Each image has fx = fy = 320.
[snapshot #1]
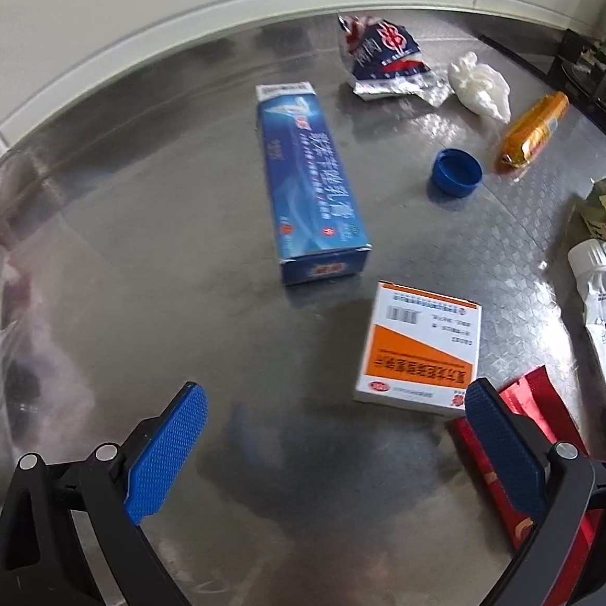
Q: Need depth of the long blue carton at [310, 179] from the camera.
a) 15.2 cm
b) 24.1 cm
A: a
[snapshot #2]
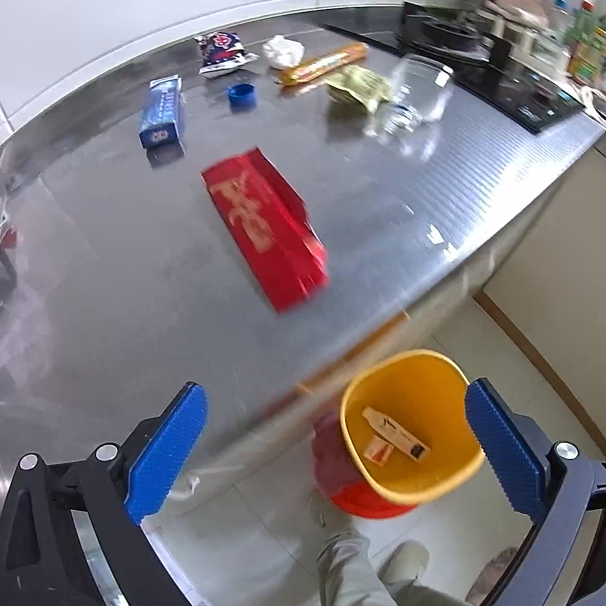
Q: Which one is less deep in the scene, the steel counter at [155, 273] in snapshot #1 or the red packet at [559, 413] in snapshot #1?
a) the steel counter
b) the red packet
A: b
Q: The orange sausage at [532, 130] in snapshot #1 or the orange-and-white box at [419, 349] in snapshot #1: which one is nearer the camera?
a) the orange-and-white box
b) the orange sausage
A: a
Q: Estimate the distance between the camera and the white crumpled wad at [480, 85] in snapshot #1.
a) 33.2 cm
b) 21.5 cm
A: b
